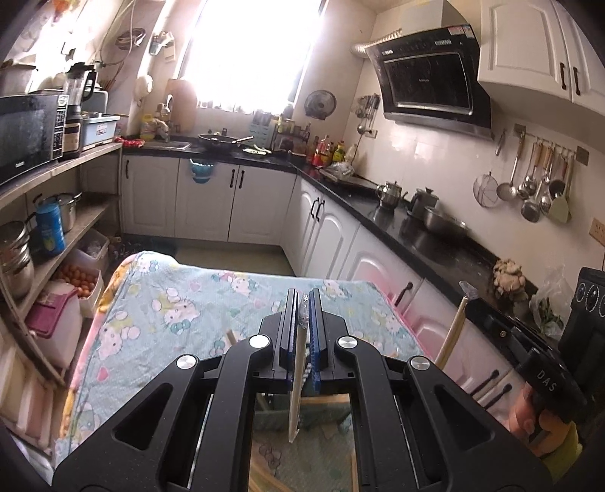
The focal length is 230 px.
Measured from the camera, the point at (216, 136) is 58.0 in away.
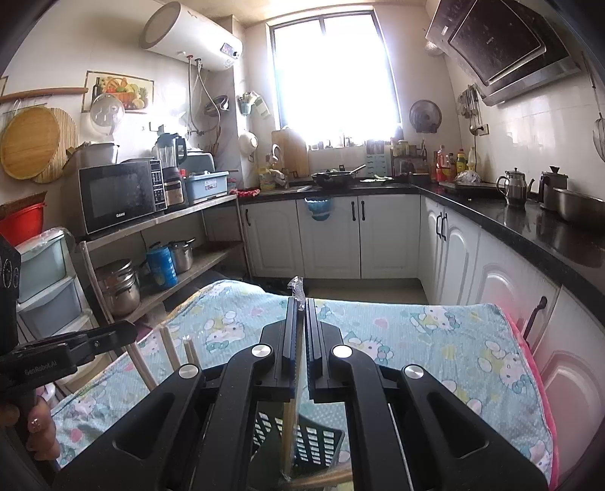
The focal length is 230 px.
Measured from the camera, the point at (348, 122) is 72.0 in away.
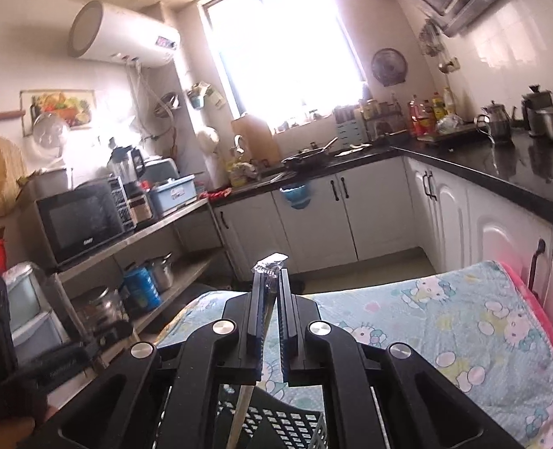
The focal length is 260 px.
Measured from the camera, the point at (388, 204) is 56.4 in away.
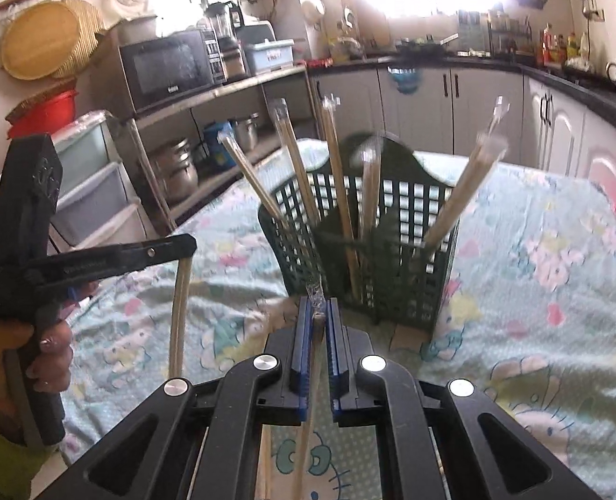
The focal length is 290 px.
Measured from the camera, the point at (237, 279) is 14.3 in away.
